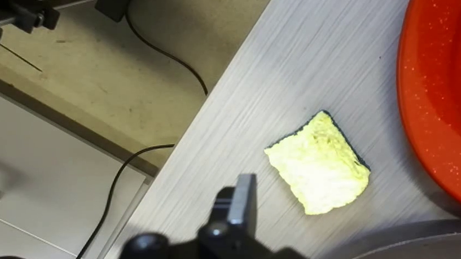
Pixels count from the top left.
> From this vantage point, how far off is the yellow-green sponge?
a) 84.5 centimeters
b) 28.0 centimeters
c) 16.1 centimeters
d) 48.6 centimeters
b)
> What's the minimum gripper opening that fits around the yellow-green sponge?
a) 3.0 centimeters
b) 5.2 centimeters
b)
